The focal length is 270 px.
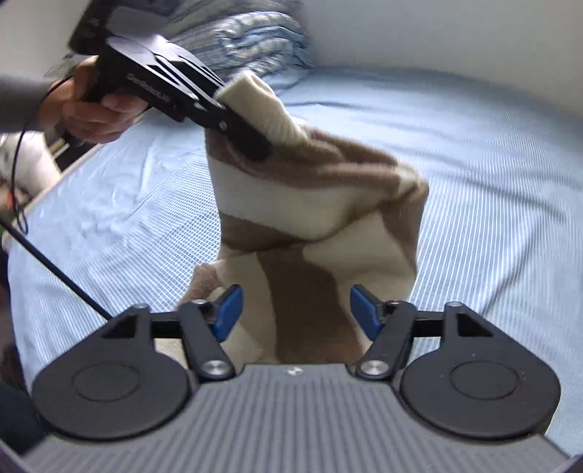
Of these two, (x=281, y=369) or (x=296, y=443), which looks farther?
(x=281, y=369)

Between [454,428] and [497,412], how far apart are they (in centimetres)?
1.2

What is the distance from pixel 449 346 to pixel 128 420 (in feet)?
0.257

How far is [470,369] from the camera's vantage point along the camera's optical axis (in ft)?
0.163

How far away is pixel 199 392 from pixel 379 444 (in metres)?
0.038

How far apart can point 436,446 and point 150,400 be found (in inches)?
2.21

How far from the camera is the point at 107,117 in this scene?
0.151 m

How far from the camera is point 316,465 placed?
0.033 m

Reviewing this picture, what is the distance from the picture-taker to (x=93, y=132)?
16.0cm

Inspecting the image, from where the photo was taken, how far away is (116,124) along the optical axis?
16.2 cm

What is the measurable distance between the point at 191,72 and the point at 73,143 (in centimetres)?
12.1

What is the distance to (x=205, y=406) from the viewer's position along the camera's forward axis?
0.145ft

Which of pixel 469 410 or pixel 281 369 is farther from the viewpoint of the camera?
pixel 281 369

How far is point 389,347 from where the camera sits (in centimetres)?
6.9

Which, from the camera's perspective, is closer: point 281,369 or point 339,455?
point 339,455

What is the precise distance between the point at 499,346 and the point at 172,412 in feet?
0.269

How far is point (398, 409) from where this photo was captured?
0.044 meters

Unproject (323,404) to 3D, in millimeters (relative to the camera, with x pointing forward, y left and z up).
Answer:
(47, -5, -33)

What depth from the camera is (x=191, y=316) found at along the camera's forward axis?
8.6cm

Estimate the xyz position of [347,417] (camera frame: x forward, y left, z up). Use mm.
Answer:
(43, -9, -34)

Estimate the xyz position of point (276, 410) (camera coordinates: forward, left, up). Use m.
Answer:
(0.045, 0.004, -0.033)
